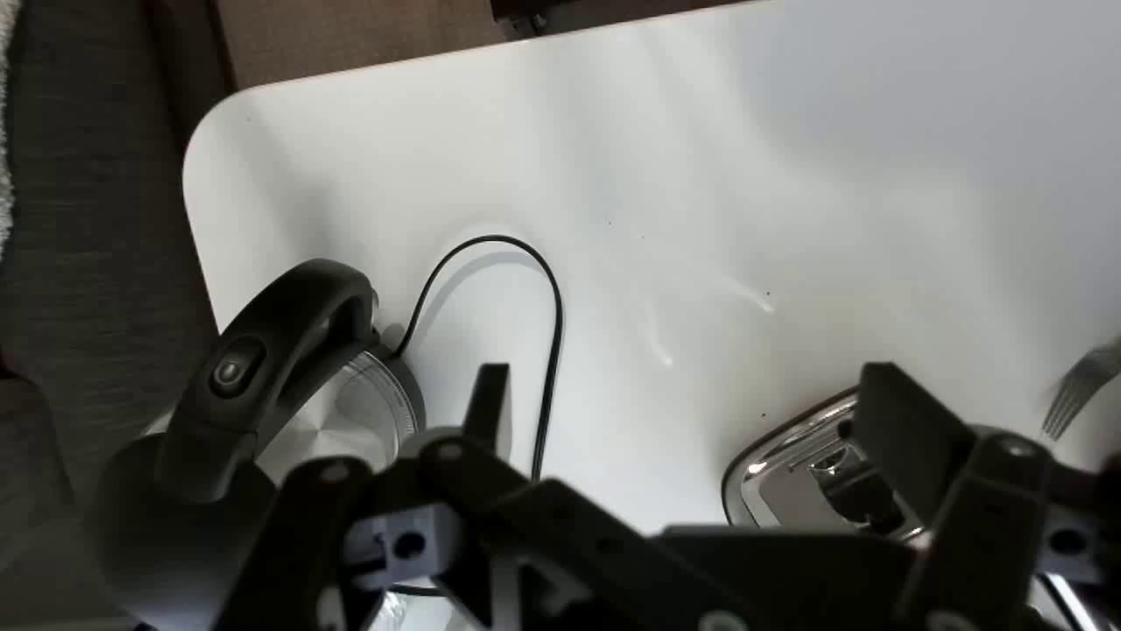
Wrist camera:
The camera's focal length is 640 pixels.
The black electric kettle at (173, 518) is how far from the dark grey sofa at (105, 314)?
about 83.4 centimeters
